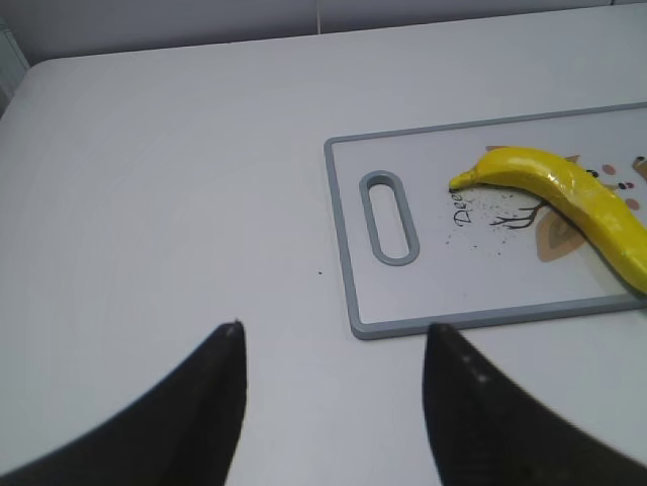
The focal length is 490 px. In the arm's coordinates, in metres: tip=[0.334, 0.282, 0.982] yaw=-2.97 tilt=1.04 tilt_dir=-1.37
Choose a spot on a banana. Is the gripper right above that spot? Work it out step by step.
Banana: pixel (536, 171)
Spot straight below the gripper: below the image
Offset right in the image ≈ 0.166 m
Offset up in the image ≈ 0.256 m
Image right, in the arm's axes = (cos(yaw), sin(yaw)) = (cos(-2.97), sin(-2.97)) = (-0.985, -0.171)
Image up, in the arm's axes = (-sin(yaw), cos(yaw)) = (0.171, -0.985)
Move = offset right × image right + offset up × image up = 0.166 × (-0.985, -0.171) + 0.256 × (0.171, -0.985) = (-0.120, -0.281) m
Goal = tip + move = (0.334, 0.282) + (-0.120, -0.281) = (0.214, 0.001) m
Length of the move = √((-0.120)² + (-0.281)²) = 0.306 m
Lined up (within 0.02 m)? 0.306 ≥ 0.02, so no
